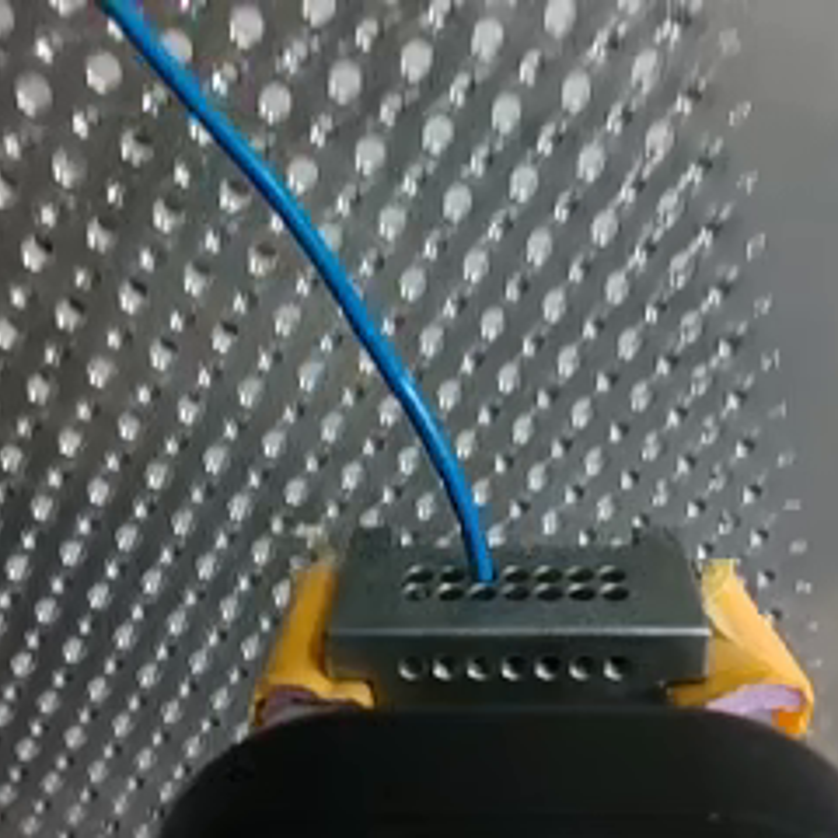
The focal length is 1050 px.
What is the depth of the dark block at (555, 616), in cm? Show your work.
Physical size: about 4.1 cm
Edge pixels: (326, 616), (703, 616)
Size in the image = 703 - 326 = 377 px
Distance from the camera = focal length * physical size / size in the image = 1050 * 4.1 / 377 = 11.4 cm
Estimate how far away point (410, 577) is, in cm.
12.1
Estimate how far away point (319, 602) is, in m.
0.124
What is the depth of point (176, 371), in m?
0.327
